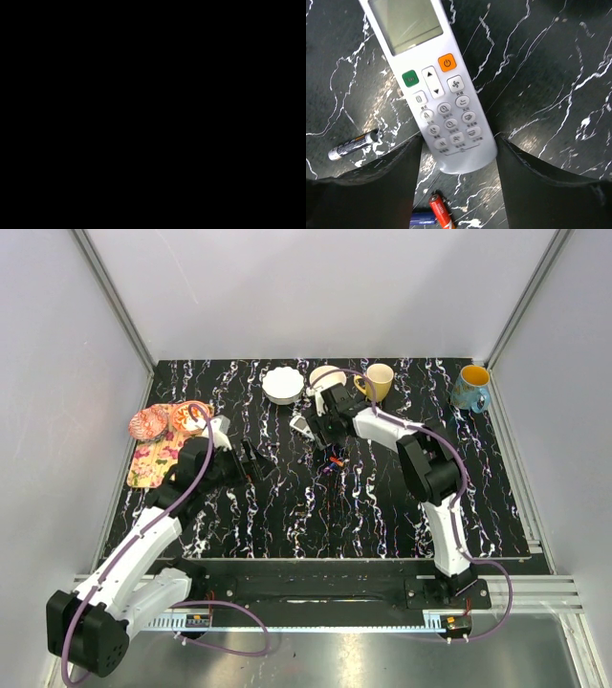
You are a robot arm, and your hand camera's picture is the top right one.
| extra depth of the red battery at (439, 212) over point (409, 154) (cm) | 4.8 |
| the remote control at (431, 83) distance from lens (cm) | 12.3 |
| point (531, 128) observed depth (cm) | 14.8 |
